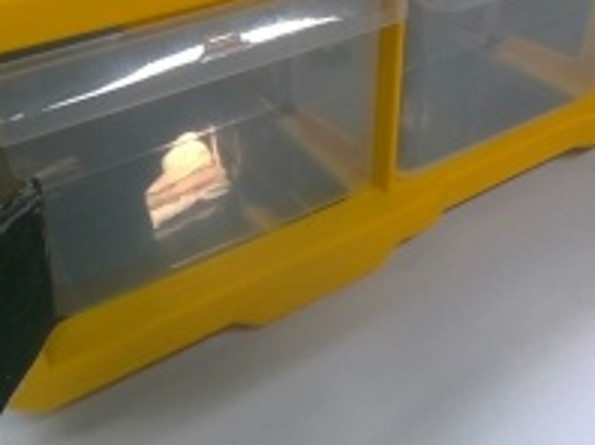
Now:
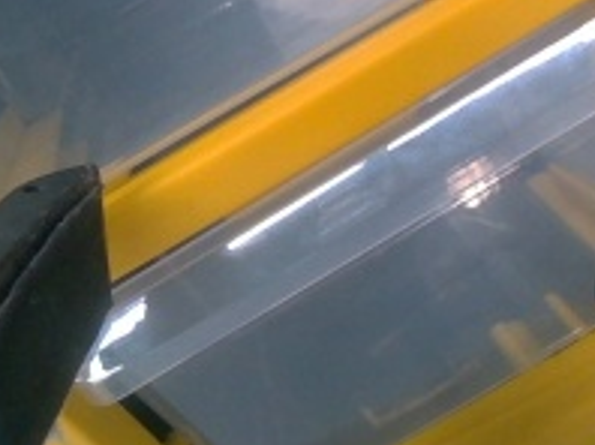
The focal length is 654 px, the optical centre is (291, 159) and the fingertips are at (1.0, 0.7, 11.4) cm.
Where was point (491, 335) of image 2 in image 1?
[244, 212]
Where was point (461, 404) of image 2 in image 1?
[215, 251]
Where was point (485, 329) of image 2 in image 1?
[240, 208]
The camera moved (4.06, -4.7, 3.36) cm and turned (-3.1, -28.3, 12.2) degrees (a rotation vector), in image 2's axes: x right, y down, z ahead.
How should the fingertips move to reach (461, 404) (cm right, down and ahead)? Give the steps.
Match in image 1: (215, 251)
Lens distortion: small
Corrected for the turn = (215, 251) rotated by (3.1, 28.3, -12.2) degrees = (567, 199)
Parallax in y = 199 - 404 = -205 px
Pixels from centre = 199 - 159 = 40 px
Depth = (focal length * move down - pixels from centre * move ahead) / parallax = (654 * (-4.7) - 40 * 3.36) / (-205) = (-3073.8 - 134.4) / (-205) = -3208.2 / (-205) = 15.6 cm
Right of the camera = (x - centre x) * depth / focal length = (461 - 291) * 15.6 / 654 = 4.1 cm
Down from the camera = (y - centre y) * depth / focal length = (404 - 159) * 15.6 / 654 = 5.8 cm
From the fingertips = (right, down, depth) - fingertips = (4.1, 5.8, 15.6) - (1.0, 0.7, 11.4) = (3.1, 5.1, 4.2) cm
If I closed now, would that point be between the fingertips? no
